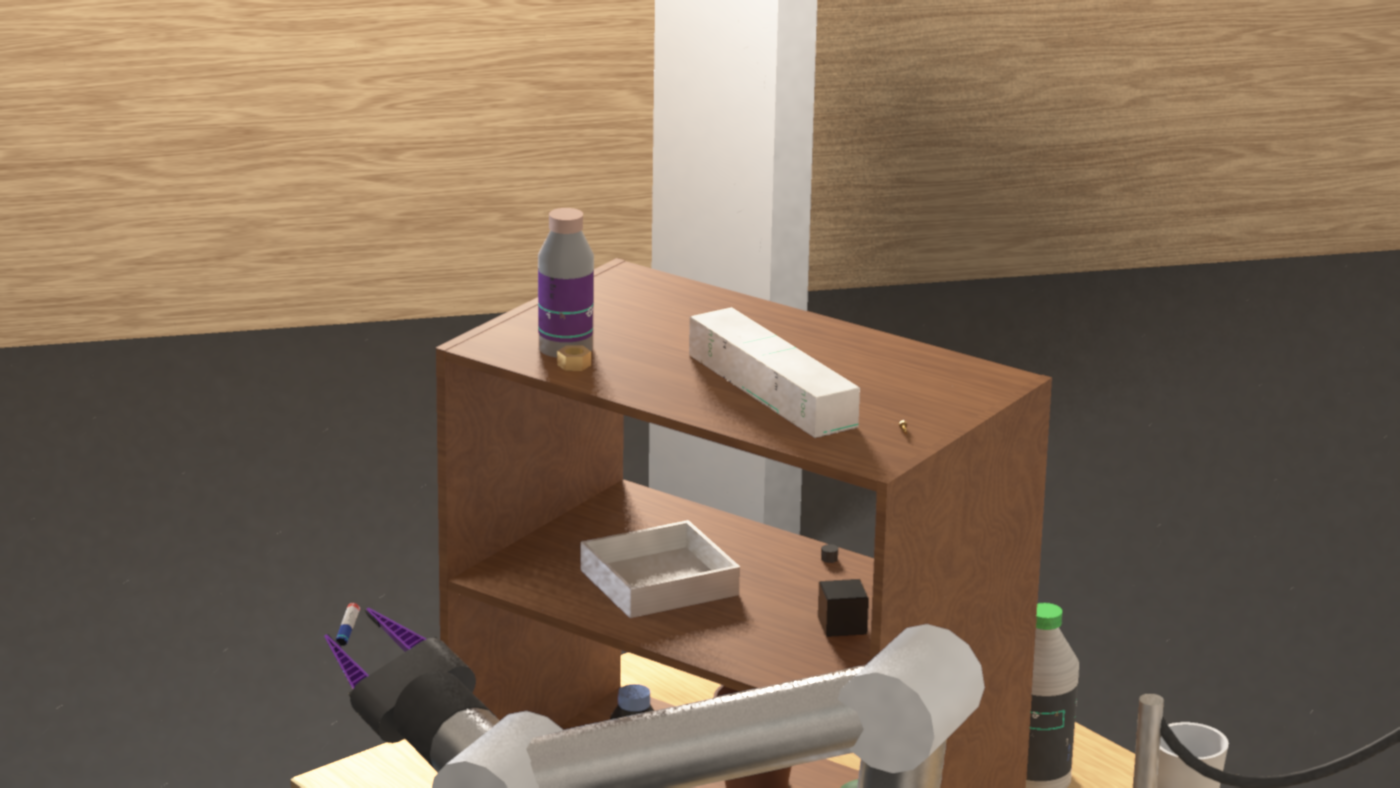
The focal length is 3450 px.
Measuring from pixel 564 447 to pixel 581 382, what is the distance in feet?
0.877

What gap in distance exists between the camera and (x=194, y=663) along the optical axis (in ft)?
17.629

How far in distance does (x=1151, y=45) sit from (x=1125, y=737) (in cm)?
200.5

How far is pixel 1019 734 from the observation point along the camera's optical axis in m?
3.174

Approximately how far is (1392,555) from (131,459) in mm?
2182

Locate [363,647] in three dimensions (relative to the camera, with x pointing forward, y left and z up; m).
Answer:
(5.432, 0.530, -0.399)

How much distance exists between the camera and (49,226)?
6433mm

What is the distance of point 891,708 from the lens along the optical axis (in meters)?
2.685

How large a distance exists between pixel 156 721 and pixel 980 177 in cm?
231.7

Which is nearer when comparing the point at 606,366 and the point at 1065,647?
the point at 606,366

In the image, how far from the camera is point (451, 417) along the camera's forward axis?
3114 millimetres

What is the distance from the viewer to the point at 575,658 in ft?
11.115

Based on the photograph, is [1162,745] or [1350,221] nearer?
[1162,745]

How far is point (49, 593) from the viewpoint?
5.582 m

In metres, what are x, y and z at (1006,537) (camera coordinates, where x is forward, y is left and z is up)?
(3.050, -0.271, -0.127)

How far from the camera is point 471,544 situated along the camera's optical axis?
319.0 cm

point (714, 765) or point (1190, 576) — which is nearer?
point (714, 765)
